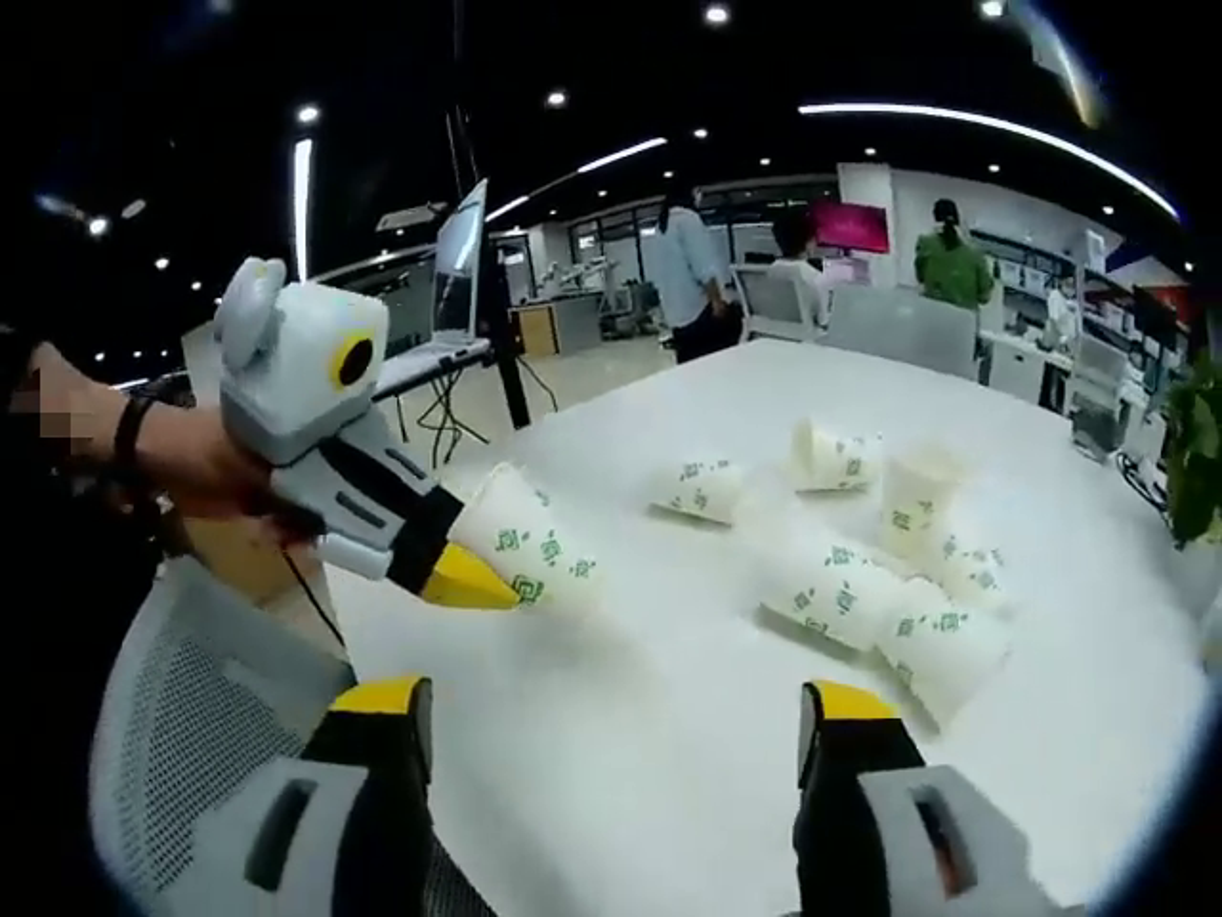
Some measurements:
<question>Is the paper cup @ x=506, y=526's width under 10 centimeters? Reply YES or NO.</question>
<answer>YES</answer>
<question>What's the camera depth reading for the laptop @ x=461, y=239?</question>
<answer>50.7 centimeters</answer>
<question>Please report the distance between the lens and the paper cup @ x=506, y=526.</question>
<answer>18.8 centimeters</answer>
